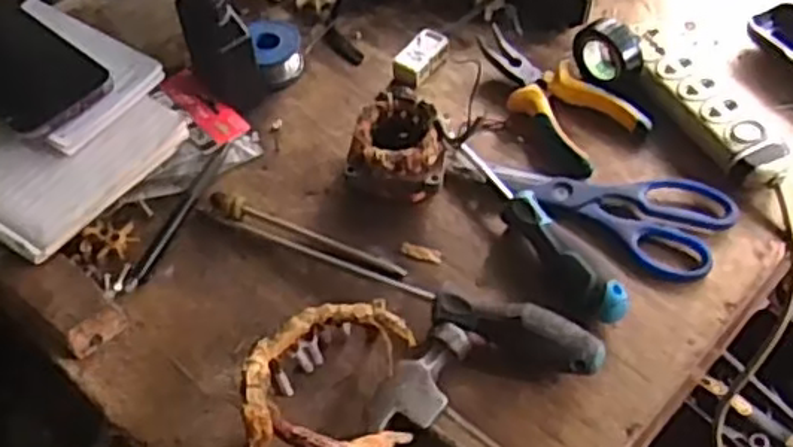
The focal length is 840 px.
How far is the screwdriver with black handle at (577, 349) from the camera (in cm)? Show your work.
Opposite edges: (234, 210), (601, 365)
Actual size across the view ≈ 27.2 cm
Size in pixels = √((601 − 234)² + (365 − 210)²) = 398 px
Distance = focal length × actual size ÷ size in pixels = 840 × 27.2 ÷ 398 = 57.4 cm
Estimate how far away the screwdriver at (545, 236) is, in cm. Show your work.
Opposite edges: (459, 150), (621, 319)
Actual size across the view ≈ 16.6 cm
Size in pixels = √((621 − 459)² + (319 − 150)²) = 234 px
Distance = focal length × actual size ÷ size in pixels = 840 × 16.6 ÷ 234 = 59.6 cm
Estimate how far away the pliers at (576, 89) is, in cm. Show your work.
Opposite edges: (491, 25), (653, 126)
Actual size across the view ≈ 15.5 cm
Size in pixels = √((653 − 491)² + (126 − 25)²) = 191 px
Distance = focal length × actual size ÷ size in pixels = 840 × 15.5 ÷ 191 = 68.2 cm
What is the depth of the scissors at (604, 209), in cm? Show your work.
Opposite edges: (508, 190), (739, 209)
Actual size across the view ≈ 17.3 cm
Size in pixels = √((739 − 508)² + (209 − 190)²) = 232 px
Distance = focal length × actual size ÷ size in pixels = 840 × 17.3 ÷ 232 = 62.6 cm
